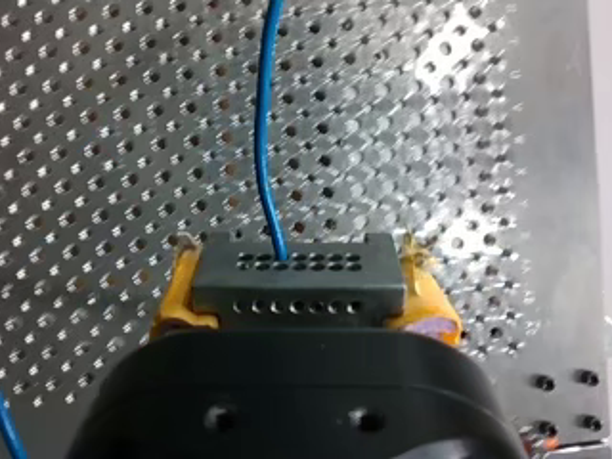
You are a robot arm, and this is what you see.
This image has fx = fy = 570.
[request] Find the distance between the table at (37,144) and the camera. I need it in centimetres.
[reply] 35.0 cm
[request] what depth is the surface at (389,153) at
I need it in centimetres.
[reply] 36.5 cm
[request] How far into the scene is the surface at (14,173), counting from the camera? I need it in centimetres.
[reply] 35.2 cm
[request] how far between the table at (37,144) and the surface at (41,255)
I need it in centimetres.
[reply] 6.8 cm
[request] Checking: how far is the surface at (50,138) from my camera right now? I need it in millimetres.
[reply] 350 mm
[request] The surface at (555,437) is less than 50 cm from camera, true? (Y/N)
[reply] Y
